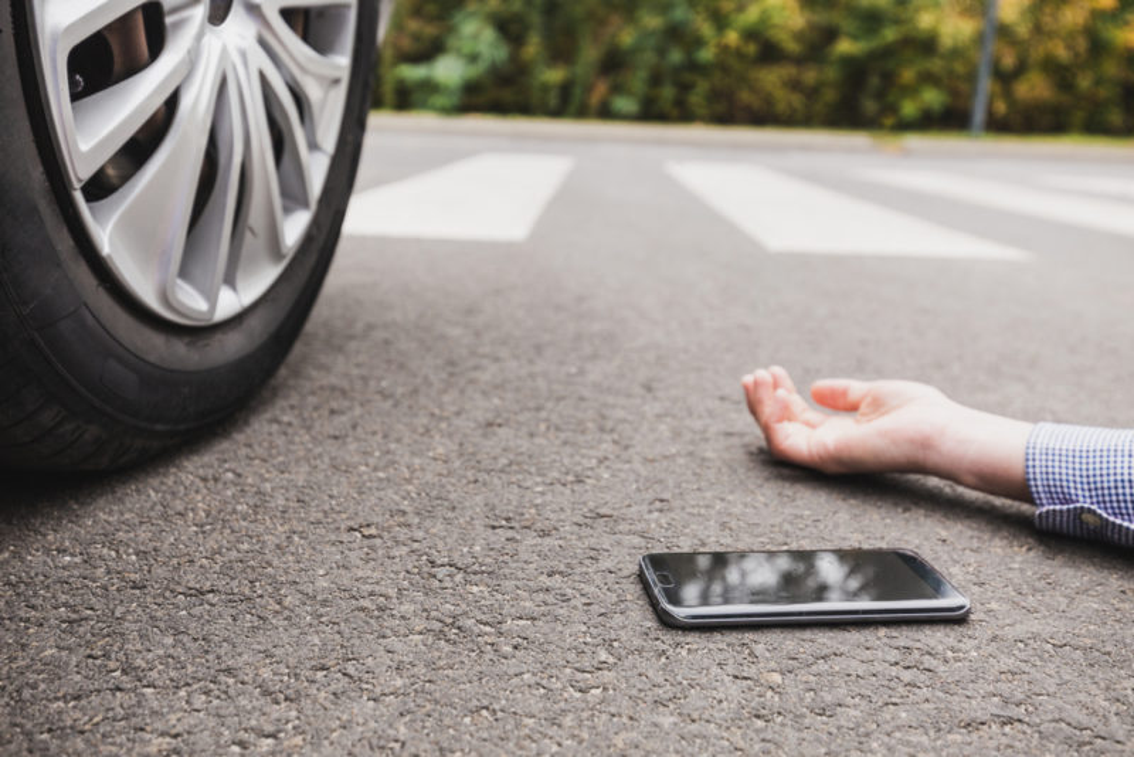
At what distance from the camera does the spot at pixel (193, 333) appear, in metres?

0.833 metres

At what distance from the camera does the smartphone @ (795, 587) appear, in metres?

0.716 metres

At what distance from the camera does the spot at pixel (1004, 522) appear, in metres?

0.807 metres

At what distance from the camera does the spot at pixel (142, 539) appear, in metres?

0.750 metres

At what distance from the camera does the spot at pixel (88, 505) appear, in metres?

0.780 metres

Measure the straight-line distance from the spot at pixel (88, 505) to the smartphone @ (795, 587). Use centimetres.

37.0 centimetres

